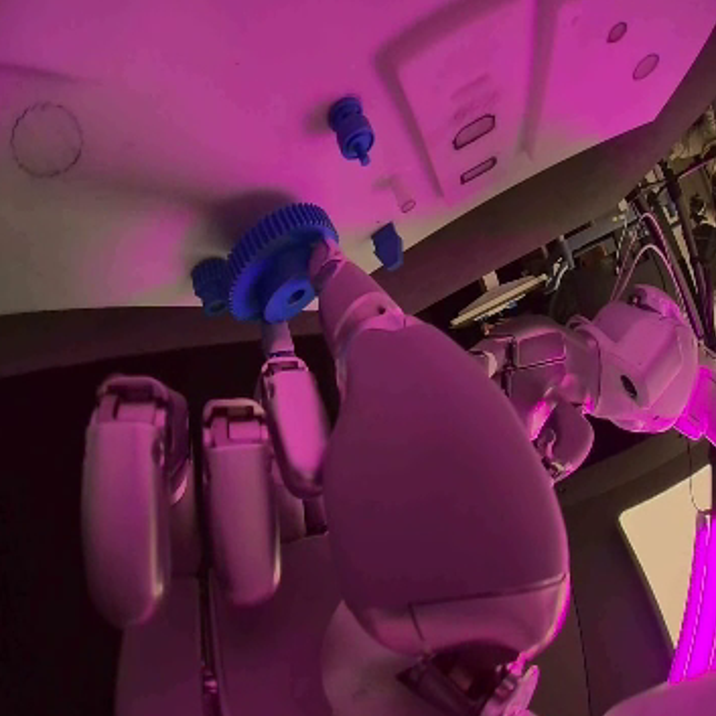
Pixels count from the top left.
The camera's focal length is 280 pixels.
1. Estimate, in the real 3D scene, the distance from pixel 173,185 to the small blue peg near 353,128. Measure in cm. Number only.
7.2
2. What depth does the camera see the small blue peg near 353,128 at (cm)? Number only.
9.0
3. What distance separates pixel 522,159 from the camera (cm)? Number only.
15.6
4. Estimate the camera's range to pixel 126,303. Measure in cm. Number only.
12.5
